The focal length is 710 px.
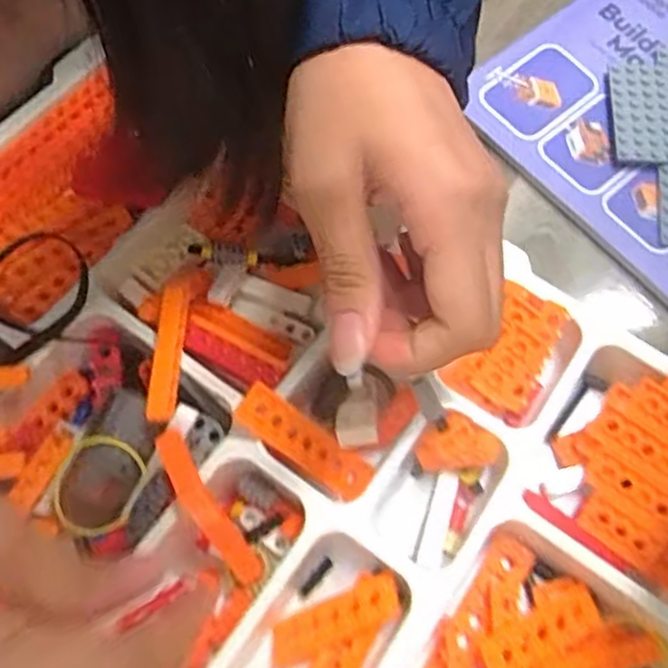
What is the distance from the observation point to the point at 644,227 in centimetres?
32.8

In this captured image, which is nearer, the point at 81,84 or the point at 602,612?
the point at 602,612

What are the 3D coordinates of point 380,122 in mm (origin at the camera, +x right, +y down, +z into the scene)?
(14, -65, 209)

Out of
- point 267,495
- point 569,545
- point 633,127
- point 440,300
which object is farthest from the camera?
point 633,127

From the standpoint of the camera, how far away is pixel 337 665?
0.910 feet

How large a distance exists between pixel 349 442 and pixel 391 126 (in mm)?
136

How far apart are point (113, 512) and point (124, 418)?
3.6cm

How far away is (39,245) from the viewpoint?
32.1 centimetres

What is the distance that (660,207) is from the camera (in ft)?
1.073

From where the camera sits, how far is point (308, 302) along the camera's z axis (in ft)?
1.084

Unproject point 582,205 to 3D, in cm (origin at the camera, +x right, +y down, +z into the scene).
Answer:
(12.3, -6.4, 33.5)

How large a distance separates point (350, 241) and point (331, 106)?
4.3 centimetres

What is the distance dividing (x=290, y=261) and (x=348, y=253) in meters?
0.110

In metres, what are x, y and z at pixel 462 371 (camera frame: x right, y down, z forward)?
(0.054, 0.014, 0.293)

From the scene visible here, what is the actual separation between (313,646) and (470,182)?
18.1 centimetres

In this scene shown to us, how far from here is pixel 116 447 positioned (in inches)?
11.52

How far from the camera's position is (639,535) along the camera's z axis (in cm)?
28.1

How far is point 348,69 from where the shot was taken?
0.216 m

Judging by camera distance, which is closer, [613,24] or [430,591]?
[430,591]

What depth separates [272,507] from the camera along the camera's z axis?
0.302 m

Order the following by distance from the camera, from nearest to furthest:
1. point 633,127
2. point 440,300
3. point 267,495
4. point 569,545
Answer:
point 440,300 < point 569,545 < point 267,495 < point 633,127

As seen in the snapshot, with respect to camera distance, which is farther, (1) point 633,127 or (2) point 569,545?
(1) point 633,127

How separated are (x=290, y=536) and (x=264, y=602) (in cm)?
2.9
